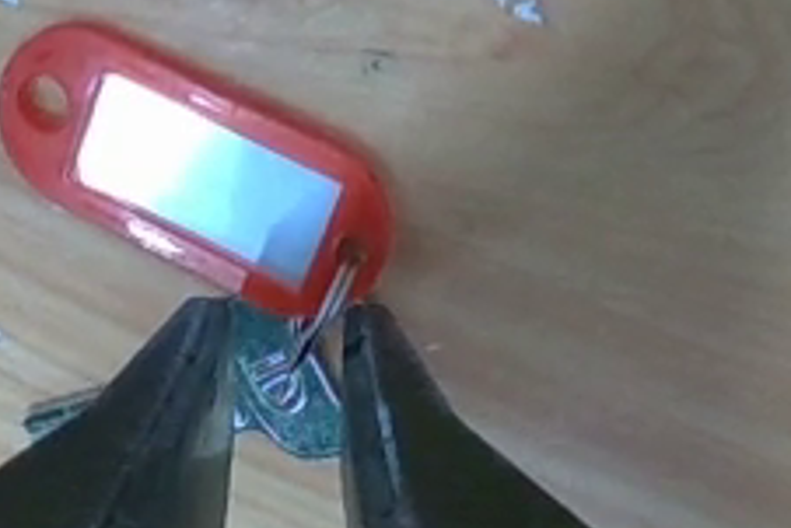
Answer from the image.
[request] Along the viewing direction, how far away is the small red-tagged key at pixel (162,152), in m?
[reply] 0.156 meters
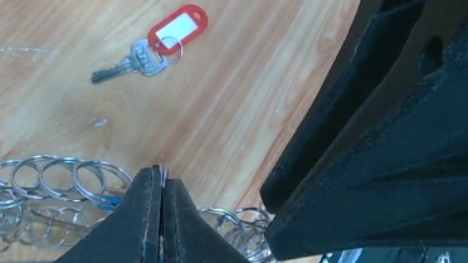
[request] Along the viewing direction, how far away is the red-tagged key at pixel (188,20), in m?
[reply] 0.337 meters
